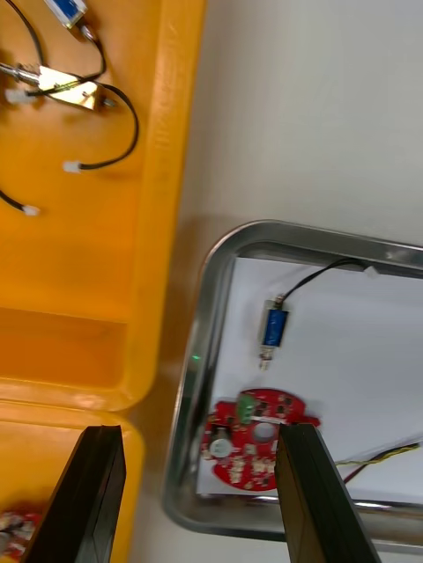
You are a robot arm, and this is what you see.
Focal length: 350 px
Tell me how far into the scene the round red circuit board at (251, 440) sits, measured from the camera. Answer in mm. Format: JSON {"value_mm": 271}
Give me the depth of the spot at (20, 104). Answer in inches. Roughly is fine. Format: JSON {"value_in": 8}
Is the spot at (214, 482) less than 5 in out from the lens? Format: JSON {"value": false}
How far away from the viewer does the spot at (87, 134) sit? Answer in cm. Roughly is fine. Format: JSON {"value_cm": 20}
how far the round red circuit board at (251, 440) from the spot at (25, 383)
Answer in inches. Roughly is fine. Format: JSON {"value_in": 7}
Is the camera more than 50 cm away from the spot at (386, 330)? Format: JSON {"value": false}
